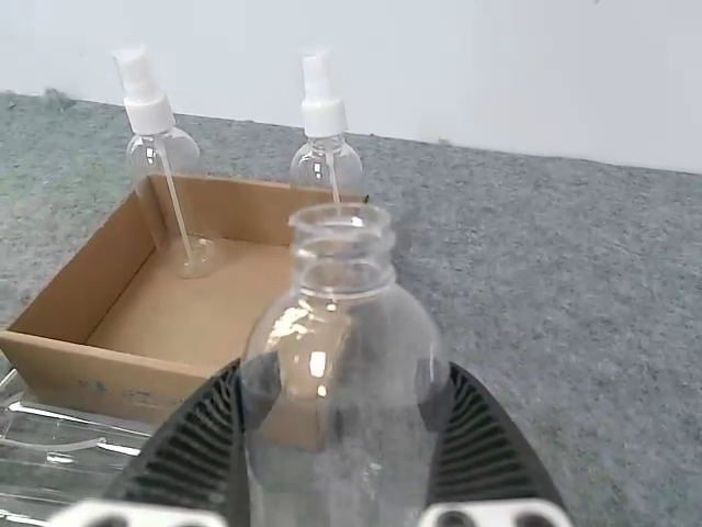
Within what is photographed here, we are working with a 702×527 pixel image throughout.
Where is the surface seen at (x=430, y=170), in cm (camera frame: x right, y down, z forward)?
(6.1, -8.4, 44.1)

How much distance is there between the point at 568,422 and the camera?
10.38 inches

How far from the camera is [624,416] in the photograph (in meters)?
0.267

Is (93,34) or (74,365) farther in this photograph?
(93,34)

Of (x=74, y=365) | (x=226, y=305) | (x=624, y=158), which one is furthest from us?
(x=624, y=158)

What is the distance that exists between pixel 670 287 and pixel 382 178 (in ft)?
0.760

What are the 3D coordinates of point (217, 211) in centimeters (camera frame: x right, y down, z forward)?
(-10.0, -3.7, 34.5)

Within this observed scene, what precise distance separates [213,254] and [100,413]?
0.128 m

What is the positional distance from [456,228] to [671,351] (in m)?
0.161

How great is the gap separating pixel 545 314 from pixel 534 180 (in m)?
0.158

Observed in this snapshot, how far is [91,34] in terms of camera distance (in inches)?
19.05

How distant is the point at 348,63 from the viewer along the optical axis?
451 millimetres

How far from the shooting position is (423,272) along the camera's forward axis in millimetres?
344

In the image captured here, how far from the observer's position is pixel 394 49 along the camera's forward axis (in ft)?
1.427

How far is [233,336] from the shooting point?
305 mm

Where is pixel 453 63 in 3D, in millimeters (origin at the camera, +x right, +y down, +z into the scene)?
(80, -175, 432)

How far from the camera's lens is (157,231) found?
1.068 feet

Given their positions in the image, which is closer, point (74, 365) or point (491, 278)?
point (74, 365)

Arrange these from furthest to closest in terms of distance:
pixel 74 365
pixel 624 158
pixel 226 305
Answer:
pixel 624 158 → pixel 226 305 → pixel 74 365

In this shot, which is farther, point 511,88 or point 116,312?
point 511,88

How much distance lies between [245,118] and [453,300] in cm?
30.8

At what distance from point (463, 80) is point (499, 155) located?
0.076m

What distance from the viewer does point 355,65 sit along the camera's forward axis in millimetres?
451
